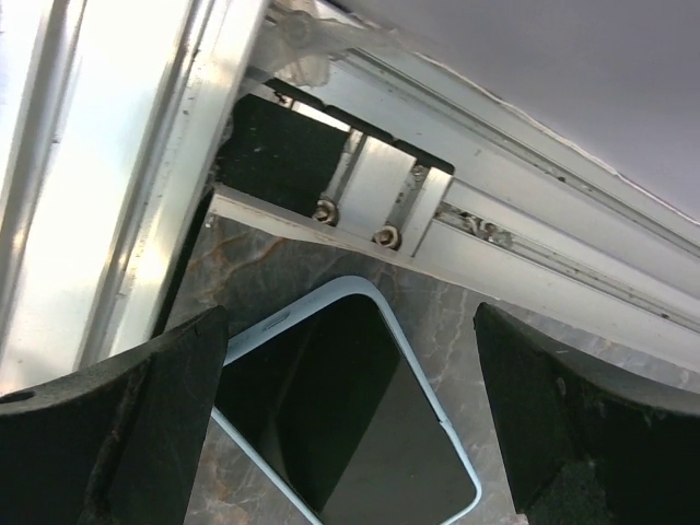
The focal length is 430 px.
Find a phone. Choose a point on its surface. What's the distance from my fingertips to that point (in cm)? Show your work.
Where the fingertips would meet: pixel (351, 317), depth: about 14.9 cm
Phone: pixel (326, 399), depth: about 16.7 cm
Forward = object depth - fingertip depth = 16.7 - 14.9 = 1.8 cm
Right of the fingertips: about -1.0 cm
Down from the fingertips: about 3.4 cm
Distance = sqrt(forward^2 + right^2 + down^2) = sqrt(1.8^2 + (-1.0)^2 + 3.4^2) = 4.0 cm
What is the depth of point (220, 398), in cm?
15.3
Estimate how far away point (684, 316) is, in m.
0.244
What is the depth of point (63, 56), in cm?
11.4
